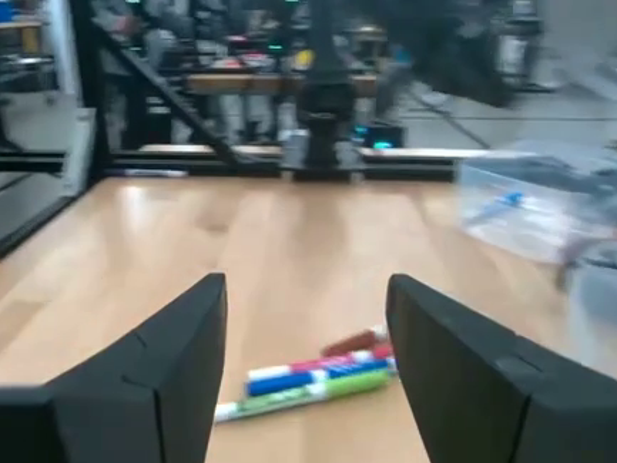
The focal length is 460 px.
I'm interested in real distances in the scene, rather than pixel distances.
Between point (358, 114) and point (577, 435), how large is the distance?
702 millimetres

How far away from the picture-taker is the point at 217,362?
0.093m

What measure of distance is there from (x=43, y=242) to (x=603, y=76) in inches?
22.74

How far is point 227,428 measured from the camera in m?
0.289

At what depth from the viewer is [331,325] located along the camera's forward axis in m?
0.399

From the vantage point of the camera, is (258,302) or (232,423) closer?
(232,423)

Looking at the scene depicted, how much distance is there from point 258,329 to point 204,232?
21.3cm

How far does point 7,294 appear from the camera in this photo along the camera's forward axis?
422 millimetres

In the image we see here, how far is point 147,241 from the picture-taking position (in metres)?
0.537

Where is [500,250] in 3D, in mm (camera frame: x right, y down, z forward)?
(215, 21, 543)

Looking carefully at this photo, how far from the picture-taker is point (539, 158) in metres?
0.633

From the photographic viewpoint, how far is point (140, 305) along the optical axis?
1.357 ft

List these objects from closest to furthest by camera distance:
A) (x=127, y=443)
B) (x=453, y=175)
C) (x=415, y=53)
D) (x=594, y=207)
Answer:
(x=127, y=443) < (x=415, y=53) < (x=594, y=207) < (x=453, y=175)

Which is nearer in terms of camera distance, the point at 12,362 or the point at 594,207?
the point at 12,362

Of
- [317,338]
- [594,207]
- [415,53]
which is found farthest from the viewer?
[594,207]

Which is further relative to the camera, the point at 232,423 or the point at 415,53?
the point at 415,53

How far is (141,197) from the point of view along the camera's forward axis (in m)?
0.675

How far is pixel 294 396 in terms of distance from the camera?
1.010 feet

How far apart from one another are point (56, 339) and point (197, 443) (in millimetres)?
343

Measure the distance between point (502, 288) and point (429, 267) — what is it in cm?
7.1

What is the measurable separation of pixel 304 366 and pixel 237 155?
50.9 centimetres

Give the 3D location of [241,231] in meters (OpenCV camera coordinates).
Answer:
(-0.084, 0.000, 0.570)

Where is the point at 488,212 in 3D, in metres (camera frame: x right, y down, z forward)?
(0.209, -0.022, 0.565)
